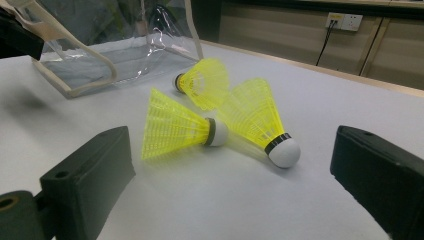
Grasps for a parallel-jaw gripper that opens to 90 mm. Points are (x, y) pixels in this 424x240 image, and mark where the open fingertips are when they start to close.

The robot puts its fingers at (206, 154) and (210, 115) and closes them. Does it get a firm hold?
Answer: Yes

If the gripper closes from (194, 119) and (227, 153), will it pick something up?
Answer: Yes

